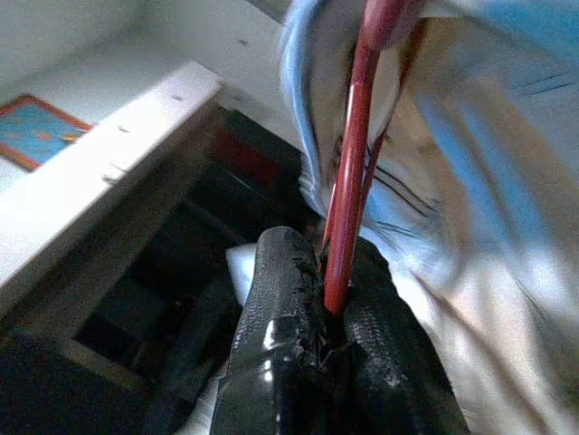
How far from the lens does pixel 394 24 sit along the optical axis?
0.205 feet

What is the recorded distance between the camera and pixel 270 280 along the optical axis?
0.07 metres

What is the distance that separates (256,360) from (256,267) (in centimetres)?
2.1

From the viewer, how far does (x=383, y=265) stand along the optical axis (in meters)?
0.08

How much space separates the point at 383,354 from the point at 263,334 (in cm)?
1.9

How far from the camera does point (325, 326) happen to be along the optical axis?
6.1cm

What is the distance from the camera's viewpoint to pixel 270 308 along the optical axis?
2.43 inches

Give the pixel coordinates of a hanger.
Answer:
(348, 181)

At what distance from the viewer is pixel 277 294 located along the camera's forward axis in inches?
2.51

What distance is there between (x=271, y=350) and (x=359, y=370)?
0.01 metres

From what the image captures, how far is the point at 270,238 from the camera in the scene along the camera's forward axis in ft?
0.26

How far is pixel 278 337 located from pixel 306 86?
72 millimetres

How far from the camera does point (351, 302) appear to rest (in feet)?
0.22

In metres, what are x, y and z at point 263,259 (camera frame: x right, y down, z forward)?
(-0.005, 0.009, 0.074)

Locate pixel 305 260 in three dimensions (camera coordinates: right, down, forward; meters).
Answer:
(0.003, 0.009, 0.072)
